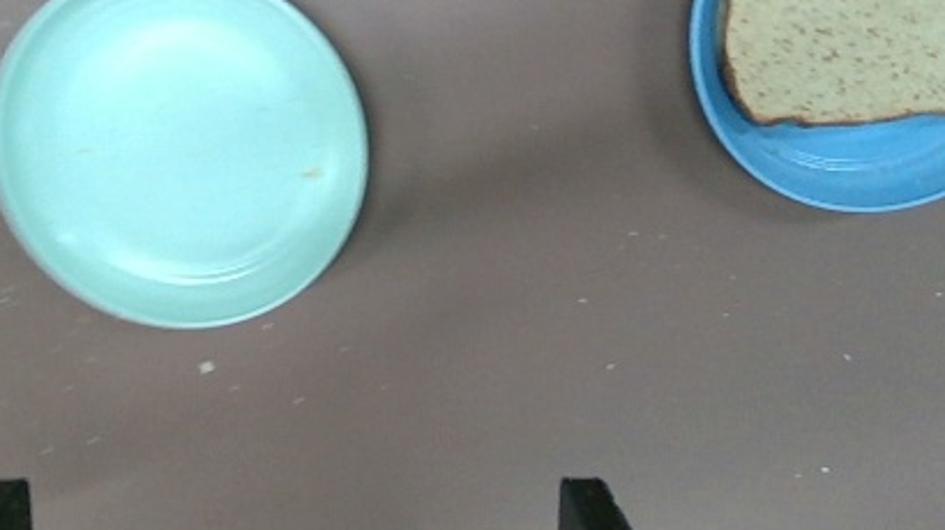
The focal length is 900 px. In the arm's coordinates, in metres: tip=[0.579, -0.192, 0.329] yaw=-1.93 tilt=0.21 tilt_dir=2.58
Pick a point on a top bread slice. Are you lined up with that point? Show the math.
Top bread slice: at (863, 17)
Going straight down, the gripper lands at: (360, 107)
Error right in the picture ~ 0.247 m
Error up in the picture ~ 0.045 m
Picture right, in the arm's axes = (cos(yaw), sin(yaw)) = (cos(-1.93), sin(-1.93)) = (-0.352, -0.936)
Picture up, in the arm's axes = (-sin(yaw), cos(yaw)) = (0.936, -0.352)
Move = error right * picture right + error up * picture up = 0.247 * (-0.352, -0.936) + 0.045 * (0.936, -0.352) = (-0.045, -0.247) m
New position = tip + move = (0.579, -0.192) + (-0.045, -0.247) = (0.534, -0.439) m
Distance to move = sqrt((-0.045)**2 + (-0.247)**2) = 0.251 m
Lined up (within 0.02 m)? 0.251 >= 0.02, so no
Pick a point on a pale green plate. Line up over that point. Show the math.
Pale green plate: at (176, 137)
Going straight down, the gripper lands at: (360, 107)
Error right in the picture ~ -0.100 m
Error up in the picture ~ -0.018 m
Picture right, in the arm's axes = (cos(yaw), sin(yaw)) = (cos(-1.93), sin(-1.93)) = (-0.352, -0.936)
Picture up, in the arm's axes = (-sin(yaw), cos(yaw)) = (0.936, -0.352)
Move = error right * picture right + error up * picture up = -0.100 * (-0.352, -0.936) + (-0.018) * (0.936, -0.352) = (0.018, 0.100) m
New position = tip + move = (0.579, -0.192) + (0.018, 0.100) = (0.597, -0.092) m
Distance to move = sqrt(0.018**2 + 0.100**2) = 0.102 m
Lined up before moving (within 0.02 m)? 0.102 >= 0.02, so no
